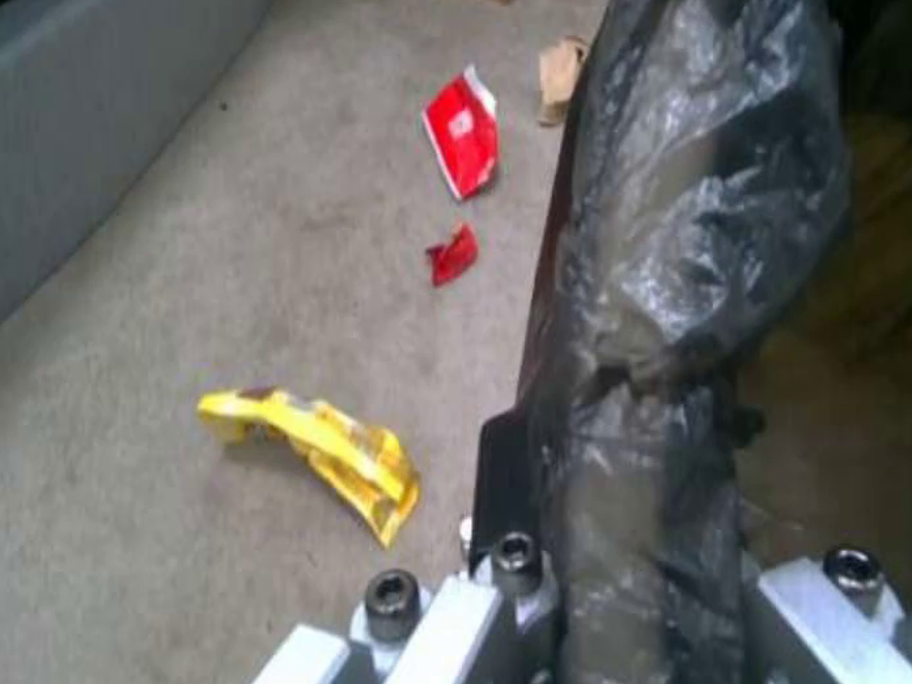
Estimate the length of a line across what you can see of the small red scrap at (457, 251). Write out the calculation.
Actual span ~ 6.4 cm
Opposite edges: (432, 271), (476, 237)
Span in pixels = sqrt((476 - 432)**2 + (271 - 237)**2) = 56 px
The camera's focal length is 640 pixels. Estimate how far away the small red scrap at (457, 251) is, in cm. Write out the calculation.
Distance from the camera = focal length * actual span / span in pixels = 640 * 6.4 / 56 = 73.1 cm
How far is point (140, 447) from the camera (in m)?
0.524
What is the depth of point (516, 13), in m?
1.169
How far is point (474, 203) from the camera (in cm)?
82.2
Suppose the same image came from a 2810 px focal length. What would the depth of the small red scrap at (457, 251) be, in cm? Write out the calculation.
Distance from the camera = focal length * actual span / span in pixels = 2810 * 6.4 / 56 = 321.1 cm
